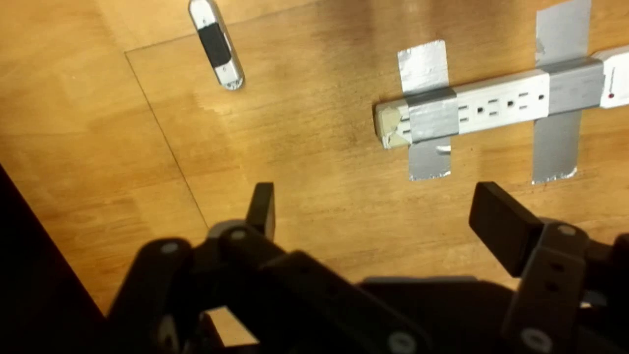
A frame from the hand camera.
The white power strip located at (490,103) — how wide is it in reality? 0.047 meters.
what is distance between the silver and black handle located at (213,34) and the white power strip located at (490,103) 0.282 meters.
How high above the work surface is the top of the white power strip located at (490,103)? 0.026 meters.
